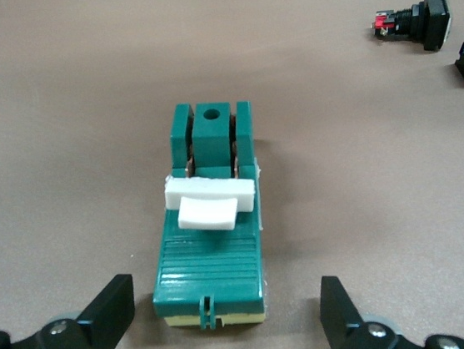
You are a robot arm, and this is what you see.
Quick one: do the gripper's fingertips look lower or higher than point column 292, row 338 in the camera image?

higher

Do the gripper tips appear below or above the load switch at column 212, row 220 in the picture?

below

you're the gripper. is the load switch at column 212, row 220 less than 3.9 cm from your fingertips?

no

